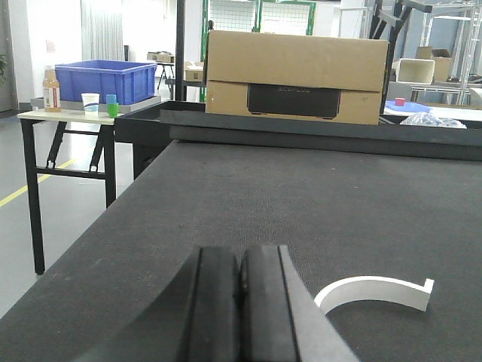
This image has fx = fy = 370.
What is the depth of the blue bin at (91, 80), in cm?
160.5
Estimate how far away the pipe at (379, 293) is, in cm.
37.6
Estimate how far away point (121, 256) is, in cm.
43.9
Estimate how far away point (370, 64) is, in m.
0.971
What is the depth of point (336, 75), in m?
0.980
